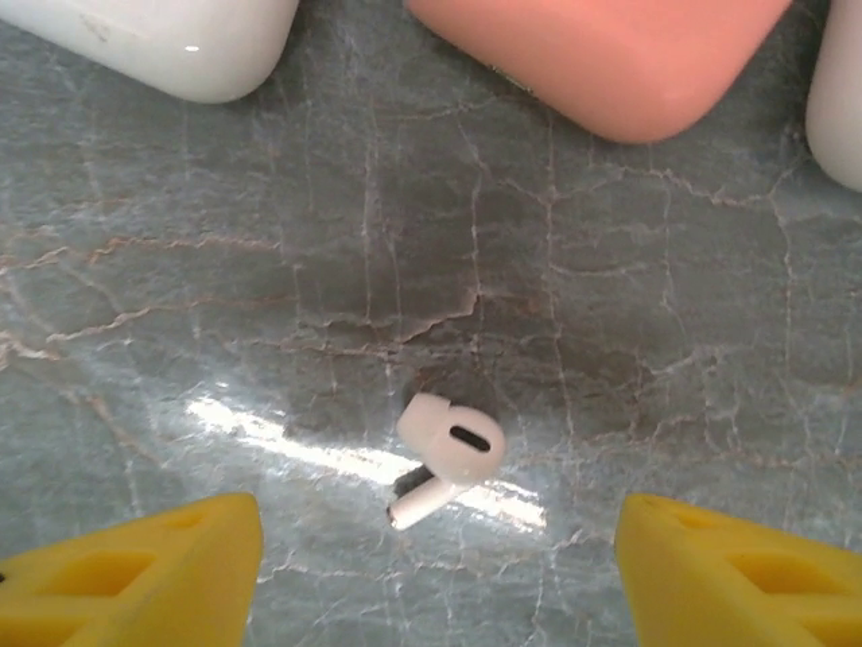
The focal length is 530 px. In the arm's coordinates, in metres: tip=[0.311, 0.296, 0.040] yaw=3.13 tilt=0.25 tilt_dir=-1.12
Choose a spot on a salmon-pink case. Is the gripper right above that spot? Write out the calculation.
Salmon-pink case: pixel (606, 55)
Spot straight below the gripper: (444, 487)
Offset right in the image ≈ 0.024 m
Offset up in the image ≈ 0.076 m
Image right, in the arm's axes = (cos(yaw), sin(yaw)) = (cos(3.13), sin(3.13)) = (-1.000, 0.012)
Image up, in the arm's axes = (-sin(yaw), cos(yaw)) = (-0.012, -1.000)
Move = offset right × image right + offset up × image up = 0.024 × (-1.000, 0.012) + 0.076 × (-0.012, -1.000) = (-0.025, -0.076) m
Target = tip + move = (0.311, 0.296) + (-0.025, -0.076) = (0.286, 0.220) m
Length of the move = √((-0.025)² + (-0.076)²) = 0.080 m
Lined up (within 0.02 m)? 0.080 ≥ 0.02, so no
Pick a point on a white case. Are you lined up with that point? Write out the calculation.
White case: pixel (163, 41)
Spot straight below the gripper: (444, 487)
Offset right in the image ≈ -0.044 m
Offset up in the image ≈ 0.079 m
Image right, in the arm's axes = (cos(yaw), sin(yaw)) = (cos(3.13), sin(3.13)) = (-1.000, 0.012)
Image up, in the arm's axes = (-sin(yaw), cos(yaw)) = (-0.012, -1.000)
Move = offset right × image right + offset up × image up = -0.044 × (-1.000, 0.012) + 0.079 × (-0.012, -1.000) = (0.043, -0.080) m
Target = tip + move = (0.311, 0.296) + (0.043, -0.080) = (0.354, 0.216) m
Length of the move = √(0.043² + (-0.080)²) = 0.091 m
Lined up (within 0.02 m)? 0.091 ≥ 0.02, so no
